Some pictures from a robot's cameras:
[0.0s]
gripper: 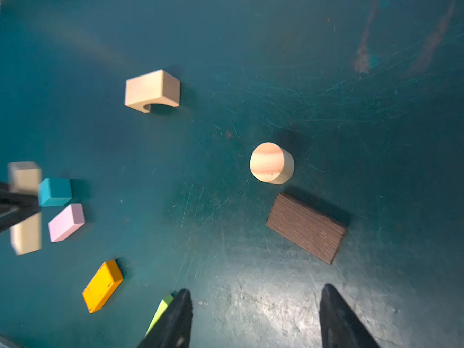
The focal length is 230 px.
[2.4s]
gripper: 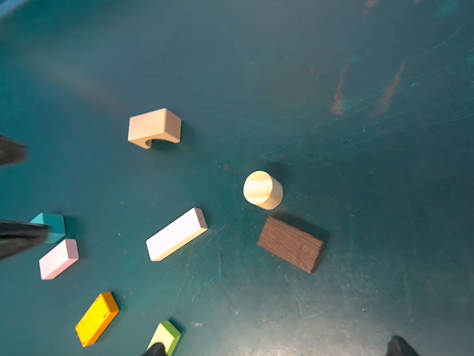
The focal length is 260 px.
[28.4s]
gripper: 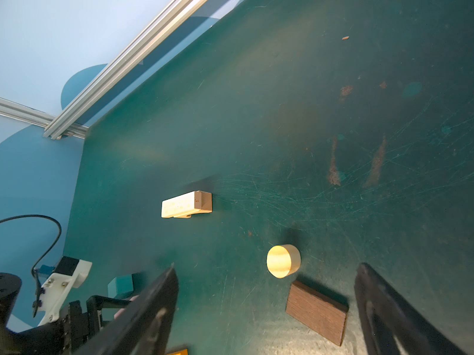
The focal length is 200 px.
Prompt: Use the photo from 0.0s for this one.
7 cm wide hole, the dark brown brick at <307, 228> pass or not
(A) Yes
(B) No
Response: (A)

